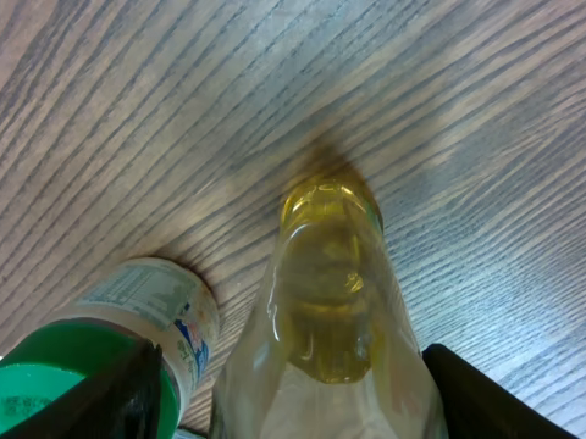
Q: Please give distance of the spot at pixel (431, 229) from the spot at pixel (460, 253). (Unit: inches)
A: 0.7 inches
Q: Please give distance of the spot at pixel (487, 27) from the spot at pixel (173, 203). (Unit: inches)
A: 6.1 inches
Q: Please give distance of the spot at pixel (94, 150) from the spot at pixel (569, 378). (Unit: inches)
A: 10.4 inches
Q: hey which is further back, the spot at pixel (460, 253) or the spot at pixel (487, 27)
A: the spot at pixel (460, 253)
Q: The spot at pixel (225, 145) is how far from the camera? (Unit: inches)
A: 7.1 inches
